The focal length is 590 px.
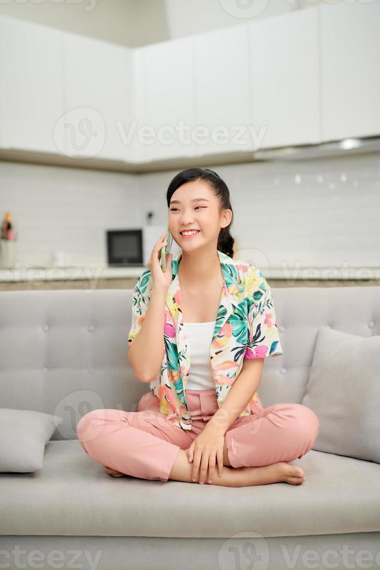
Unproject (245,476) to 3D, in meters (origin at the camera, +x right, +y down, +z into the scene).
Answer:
(0.14, 0.47, 1.44)

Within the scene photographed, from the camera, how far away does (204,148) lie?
4.11m

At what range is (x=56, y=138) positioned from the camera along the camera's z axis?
3.92 meters

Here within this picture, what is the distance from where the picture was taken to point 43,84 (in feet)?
12.6

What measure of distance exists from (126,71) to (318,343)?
3.21 meters

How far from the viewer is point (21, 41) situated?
3.71 m

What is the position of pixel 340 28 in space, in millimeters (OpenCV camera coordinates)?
(890, -1516, 3489)

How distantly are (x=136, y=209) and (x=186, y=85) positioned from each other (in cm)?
121

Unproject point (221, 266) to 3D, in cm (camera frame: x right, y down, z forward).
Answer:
(10, -6, 176)

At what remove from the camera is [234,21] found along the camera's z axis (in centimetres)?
424

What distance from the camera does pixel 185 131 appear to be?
165 inches

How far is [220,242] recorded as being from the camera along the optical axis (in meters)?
1.89

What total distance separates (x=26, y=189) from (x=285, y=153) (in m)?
1.83

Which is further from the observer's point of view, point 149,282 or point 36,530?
point 149,282

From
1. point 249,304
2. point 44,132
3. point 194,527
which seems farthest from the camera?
point 44,132

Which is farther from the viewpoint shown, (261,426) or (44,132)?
(44,132)

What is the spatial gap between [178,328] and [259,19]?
298 cm

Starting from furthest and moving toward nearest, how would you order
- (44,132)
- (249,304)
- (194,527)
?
(44,132) > (249,304) > (194,527)

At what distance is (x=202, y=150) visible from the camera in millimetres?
4122

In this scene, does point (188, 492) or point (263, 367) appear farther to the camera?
point (263, 367)

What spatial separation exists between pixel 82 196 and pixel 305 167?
1.70m

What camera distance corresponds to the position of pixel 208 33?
13.2 ft

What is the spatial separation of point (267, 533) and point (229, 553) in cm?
10
